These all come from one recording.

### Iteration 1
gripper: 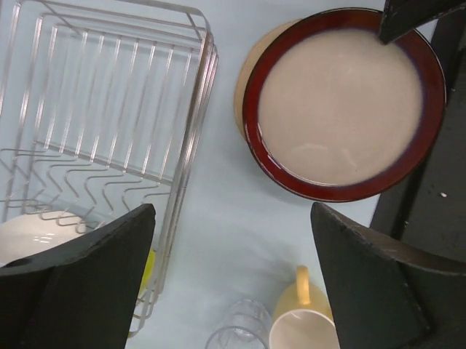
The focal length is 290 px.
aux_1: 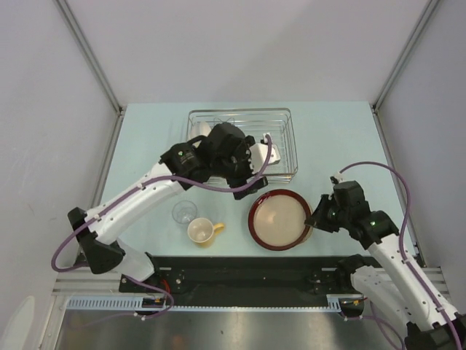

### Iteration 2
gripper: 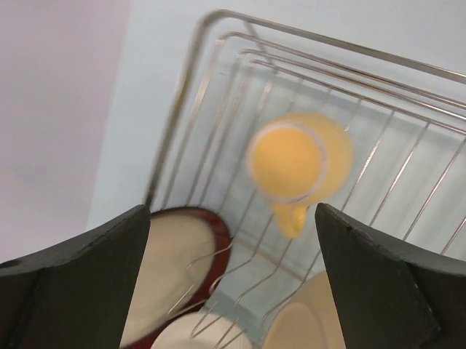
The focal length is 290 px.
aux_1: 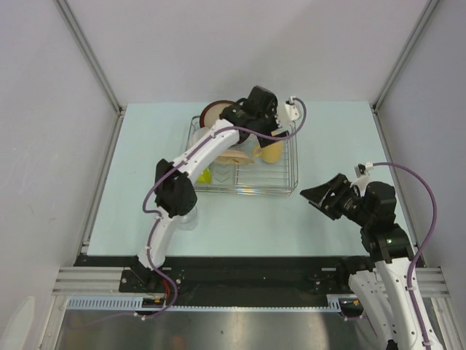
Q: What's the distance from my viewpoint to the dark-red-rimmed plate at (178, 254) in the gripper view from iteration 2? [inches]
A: The scene depth at the dark-red-rimmed plate at (178, 254) in the gripper view from iteration 2 is 11.6 inches.
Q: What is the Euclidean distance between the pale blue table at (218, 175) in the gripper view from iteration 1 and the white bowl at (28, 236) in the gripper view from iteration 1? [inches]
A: From the pale blue table at (218, 175) in the gripper view from iteration 1 to the white bowl at (28, 236) in the gripper view from iteration 1 it is 11.8 inches.

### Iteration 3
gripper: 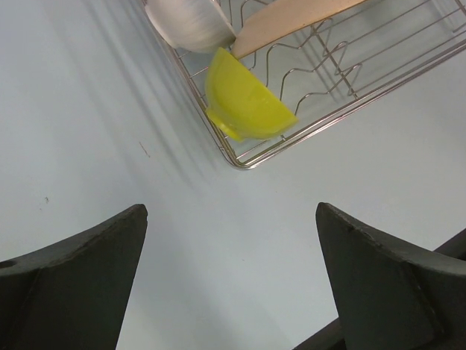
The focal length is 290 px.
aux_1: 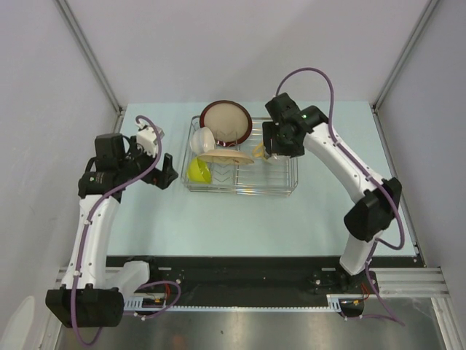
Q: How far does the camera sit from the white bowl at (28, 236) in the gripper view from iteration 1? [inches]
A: The z-distance from the camera to the white bowl at (28, 236) in the gripper view from iteration 1 is 16.6 inches.
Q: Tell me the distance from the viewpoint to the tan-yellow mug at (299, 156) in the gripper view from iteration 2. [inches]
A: Seen from the camera, the tan-yellow mug at (299, 156) in the gripper view from iteration 2 lies at a depth of 7.3 inches.
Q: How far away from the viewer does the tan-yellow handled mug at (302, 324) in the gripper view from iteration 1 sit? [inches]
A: The z-distance from the camera to the tan-yellow handled mug at (302, 324) in the gripper view from iteration 1 is 13.1 inches.
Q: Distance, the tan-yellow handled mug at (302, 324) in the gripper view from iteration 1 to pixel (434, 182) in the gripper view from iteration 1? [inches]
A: The estimated distance from pixel (434, 182) in the gripper view from iteration 1 to the tan-yellow handled mug at (302, 324) in the gripper view from iteration 1 is 9.7 inches.
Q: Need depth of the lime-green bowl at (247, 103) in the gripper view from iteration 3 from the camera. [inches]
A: The lime-green bowl at (247, 103) in the gripper view from iteration 3 lies at roughly 10.5 inches from the camera.
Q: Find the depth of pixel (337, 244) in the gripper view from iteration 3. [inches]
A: The scene depth at pixel (337, 244) in the gripper view from iteration 3 is 4.7 inches.
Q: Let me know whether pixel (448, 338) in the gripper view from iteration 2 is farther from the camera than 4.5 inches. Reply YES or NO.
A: NO
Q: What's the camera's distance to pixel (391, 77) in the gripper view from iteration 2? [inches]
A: From the look of it, pixel (391, 77) in the gripper view from iteration 2 is 10.4 inches from the camera.
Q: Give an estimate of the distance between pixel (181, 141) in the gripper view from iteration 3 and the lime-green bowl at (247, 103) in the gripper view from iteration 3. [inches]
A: The straight-line distance between pixel (181, 141) in the gripper view from iteration 3 and the lime-green bowl at (247, 103) in the gripper view from iteration 3 is 5.6 inches.
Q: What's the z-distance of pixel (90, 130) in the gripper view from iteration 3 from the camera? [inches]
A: The distance between the lens and pixel (90, 130) in the gripper view from iteration 3 is 14.9 inches.
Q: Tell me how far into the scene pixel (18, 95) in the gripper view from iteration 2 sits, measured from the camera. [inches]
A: The distance between the camera and pixel (18, 95) in the gripper view from iteration 2 comes out to 12.2 inches.
